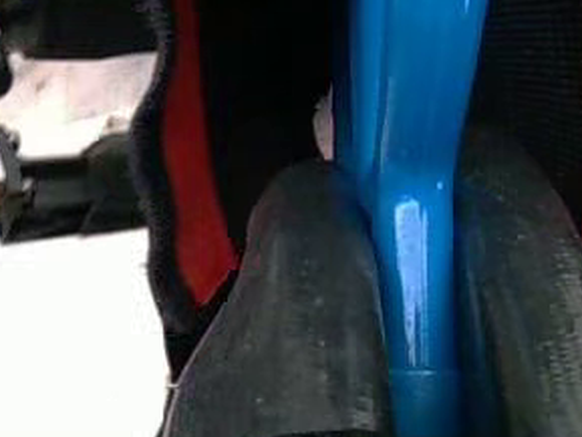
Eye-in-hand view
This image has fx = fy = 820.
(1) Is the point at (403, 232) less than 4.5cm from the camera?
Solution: no
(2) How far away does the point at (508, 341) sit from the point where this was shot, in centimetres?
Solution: 6.1cm
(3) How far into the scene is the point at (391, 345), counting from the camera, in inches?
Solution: 2.7in
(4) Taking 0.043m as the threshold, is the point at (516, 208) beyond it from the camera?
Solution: yes
